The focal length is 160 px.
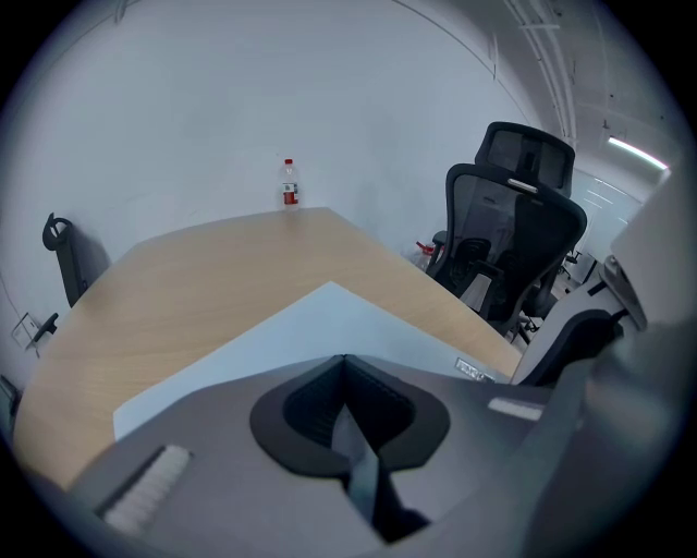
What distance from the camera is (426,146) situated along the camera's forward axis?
0.812 metres

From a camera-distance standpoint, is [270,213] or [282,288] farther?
[270,213]

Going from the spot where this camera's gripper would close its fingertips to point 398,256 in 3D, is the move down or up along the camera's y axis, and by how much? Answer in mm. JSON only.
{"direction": "up", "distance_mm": 98}

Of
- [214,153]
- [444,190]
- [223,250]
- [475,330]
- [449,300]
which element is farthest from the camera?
[444,190]

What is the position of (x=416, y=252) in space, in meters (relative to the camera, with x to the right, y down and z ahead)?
(0.551, -0.185, 1.225)

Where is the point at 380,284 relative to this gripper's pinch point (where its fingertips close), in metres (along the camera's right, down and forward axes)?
(0.051, -0.038, 0.167)

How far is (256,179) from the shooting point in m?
0.607

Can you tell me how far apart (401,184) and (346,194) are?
0.365 m

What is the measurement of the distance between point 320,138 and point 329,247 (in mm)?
604

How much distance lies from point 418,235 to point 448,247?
513 mm

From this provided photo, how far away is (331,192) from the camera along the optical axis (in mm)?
777

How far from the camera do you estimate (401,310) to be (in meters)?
0.229

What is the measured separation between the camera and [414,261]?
3.951ft

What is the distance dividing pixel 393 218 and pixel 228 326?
1041 mm

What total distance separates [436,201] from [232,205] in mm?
1279

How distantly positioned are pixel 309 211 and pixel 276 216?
14.9 cm

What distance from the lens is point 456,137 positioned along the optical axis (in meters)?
0.838

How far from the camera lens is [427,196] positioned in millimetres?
1016

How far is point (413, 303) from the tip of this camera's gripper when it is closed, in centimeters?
16.3

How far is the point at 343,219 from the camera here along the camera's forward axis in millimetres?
613

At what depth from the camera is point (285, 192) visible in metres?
0.641

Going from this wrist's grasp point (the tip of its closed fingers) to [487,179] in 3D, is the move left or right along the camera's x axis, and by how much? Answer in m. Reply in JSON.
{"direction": "right", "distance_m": 0.458}

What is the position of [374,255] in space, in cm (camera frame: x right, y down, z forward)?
(6.3, -4.6, 36.7)

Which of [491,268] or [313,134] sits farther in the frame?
[313,134]

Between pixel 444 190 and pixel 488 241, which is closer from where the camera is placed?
pixel 488 241

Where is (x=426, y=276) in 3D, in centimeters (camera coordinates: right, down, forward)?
(15.7, 0.1, 30.4)

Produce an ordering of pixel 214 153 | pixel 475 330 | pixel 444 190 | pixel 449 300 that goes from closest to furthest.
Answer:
1. pixel 475 330
2. pixel 449 300
3. pixel 214 153
4. pixel 444 190
